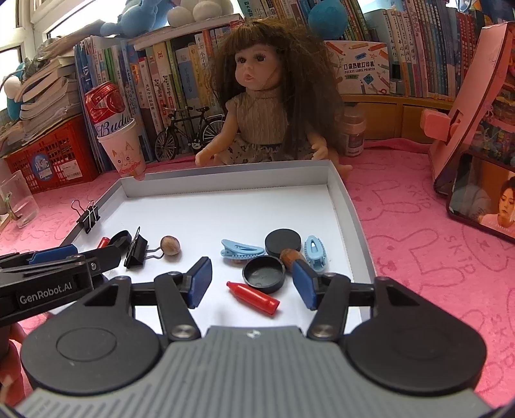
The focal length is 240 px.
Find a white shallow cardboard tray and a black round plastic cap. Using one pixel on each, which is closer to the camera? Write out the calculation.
White shallow cardboard tray: pixel (202, 206), depth ≈ 28.5 cm
Black round plastic cap: pixel (279, 240), depth ≈ 21.6 cm
Compare the depths: 21.6 < 28.5
Answer: black round plastic cap
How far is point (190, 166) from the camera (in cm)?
40.1
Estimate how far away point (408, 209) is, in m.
0.237
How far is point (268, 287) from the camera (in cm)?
17.2
